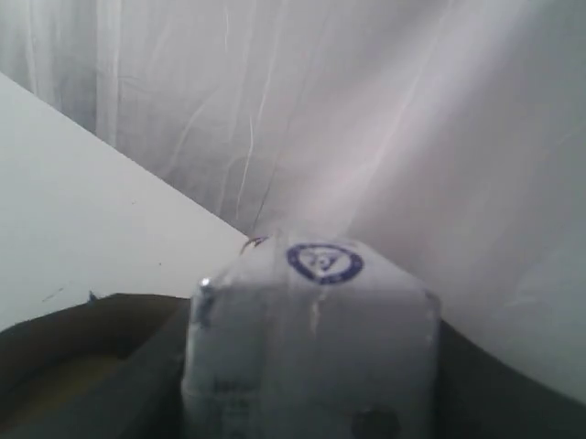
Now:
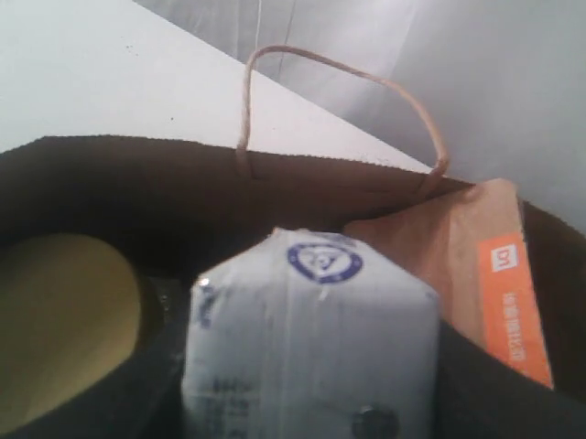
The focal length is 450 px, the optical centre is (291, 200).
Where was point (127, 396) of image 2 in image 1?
on the gripper
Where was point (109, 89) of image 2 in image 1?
[114, 237]
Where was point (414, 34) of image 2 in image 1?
[360, 212]
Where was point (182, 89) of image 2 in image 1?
[174, 240]
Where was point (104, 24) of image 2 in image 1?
[117, 184]
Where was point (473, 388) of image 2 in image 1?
on the gripper
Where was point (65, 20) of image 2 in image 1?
[85, 179]
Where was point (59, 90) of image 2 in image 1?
[73, 235]
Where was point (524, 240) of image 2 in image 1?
hidden
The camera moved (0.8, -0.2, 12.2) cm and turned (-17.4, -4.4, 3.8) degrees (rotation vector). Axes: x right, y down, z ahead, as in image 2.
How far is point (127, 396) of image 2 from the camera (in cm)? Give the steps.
In image 1: it moves with the camera, so can't triangulate
Estimated depth ≈ 7.2 cm
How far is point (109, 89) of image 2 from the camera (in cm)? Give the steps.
In image 1: (114, 237)
Lens distortion: small
Without the rotation = (114, 237) rotated by (17.4, 4.4, -3.8) degrees = (149, 110)
Disparity in x = 149 − 109 = 40 px
Pixels from centre = 149 − 291 = -142 px
Depth = (focal length × move right − pixels from centre × move ahead) ÷ disparity = (450 × 0.8 − (-142) × 12.2) ÷ 40 = (360 − (-1732.4)) ÷ 40 = 2092.4 ÷ 40 = 52.3 cm
